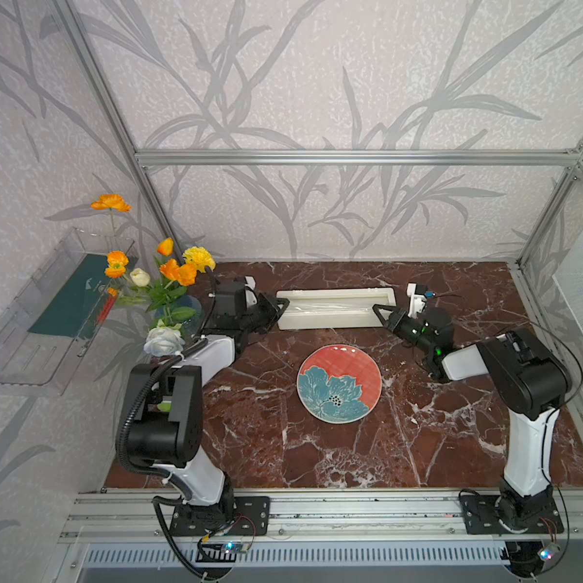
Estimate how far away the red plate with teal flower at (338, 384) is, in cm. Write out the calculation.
Edge pixels: (320, 348), (357, 419)
True size ~ 20.8 cm
Size in pixels = sqrt((357 - 320)**2 + (419 - 348)**2) = 80 px
Focal length ~ 360 px
Depth = focal length * true size / size in pixels = 360 * 20.8 / 80 = 93.6 cm
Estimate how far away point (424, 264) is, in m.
1.223
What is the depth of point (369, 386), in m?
0.926
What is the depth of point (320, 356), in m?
0.978
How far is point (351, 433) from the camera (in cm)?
86.6
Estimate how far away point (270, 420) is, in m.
0.887
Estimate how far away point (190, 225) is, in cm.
115.0
